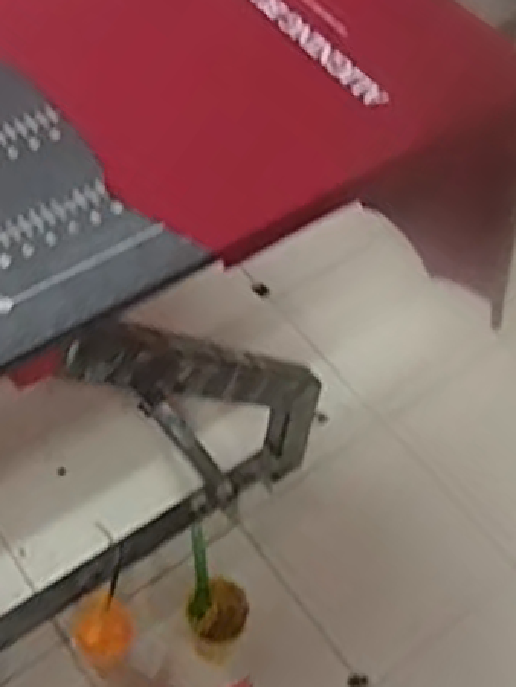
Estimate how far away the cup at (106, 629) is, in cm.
132.3
